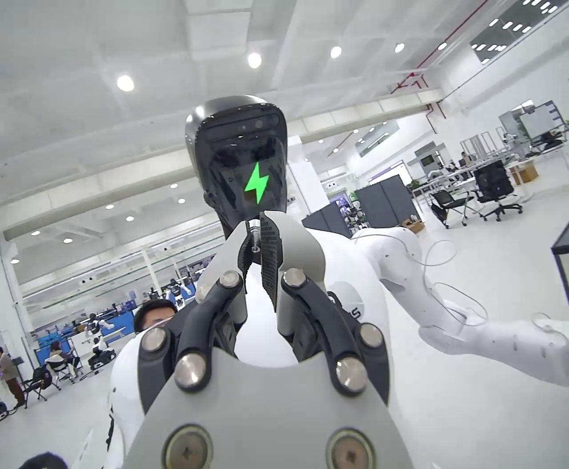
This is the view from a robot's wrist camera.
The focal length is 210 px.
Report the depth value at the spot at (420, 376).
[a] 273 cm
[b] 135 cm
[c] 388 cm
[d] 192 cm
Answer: b
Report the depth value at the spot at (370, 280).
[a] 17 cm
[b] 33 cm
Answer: b
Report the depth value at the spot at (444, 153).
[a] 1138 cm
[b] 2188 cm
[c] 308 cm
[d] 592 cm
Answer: d
